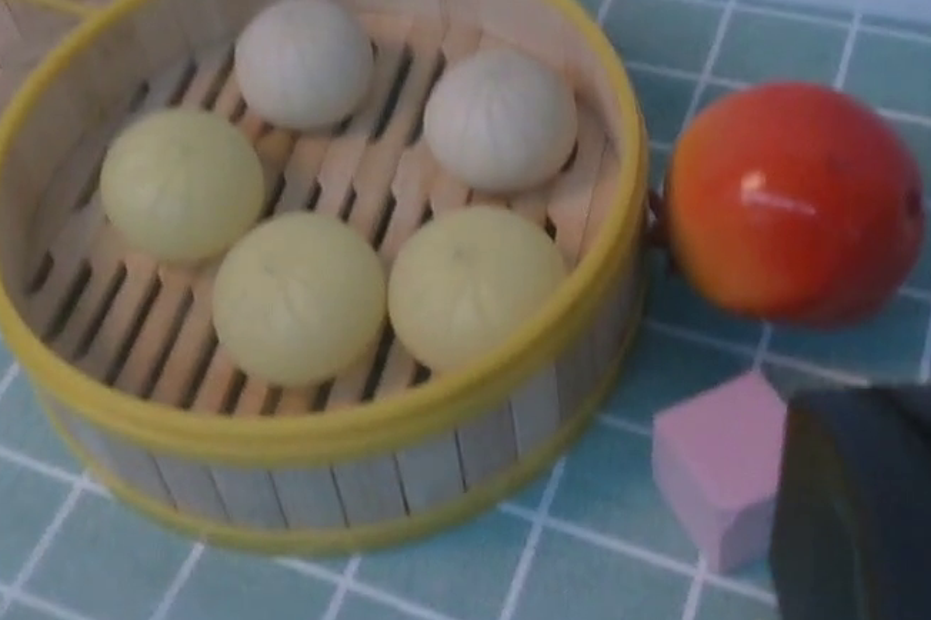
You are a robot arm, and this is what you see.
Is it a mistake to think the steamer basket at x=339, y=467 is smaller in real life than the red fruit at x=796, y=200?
yes
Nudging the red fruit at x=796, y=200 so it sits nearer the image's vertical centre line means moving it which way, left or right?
left
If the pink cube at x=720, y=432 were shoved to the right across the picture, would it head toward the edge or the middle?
the edge
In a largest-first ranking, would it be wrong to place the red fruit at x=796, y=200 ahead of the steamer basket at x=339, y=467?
yes
